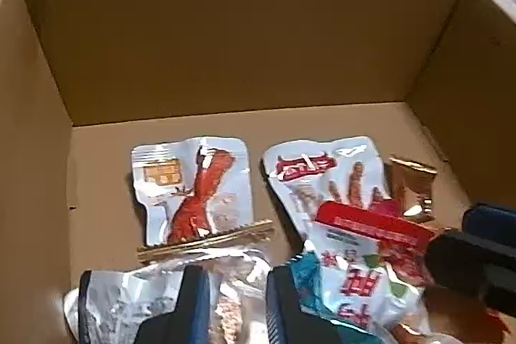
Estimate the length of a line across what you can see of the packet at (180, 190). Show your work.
Real span ≈ 6.8 cm
Opposite edges: (136, 197), (250, 181)
Span in the image = sqrt((250 - 136)^2 + (197 - 181)^2) = 115 px
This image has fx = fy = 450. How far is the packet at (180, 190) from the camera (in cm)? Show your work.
Depth = focal length * real span / span in the image = 450 * 6.8 / 115 = 26.6 cm
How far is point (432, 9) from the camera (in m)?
0.294
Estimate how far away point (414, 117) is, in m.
0.352
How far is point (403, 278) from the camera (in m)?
0.212
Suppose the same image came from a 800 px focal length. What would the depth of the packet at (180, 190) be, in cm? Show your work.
Depth = focal length * real span / span in the image = 800 * 6.8 / 115 = 47.3 cm
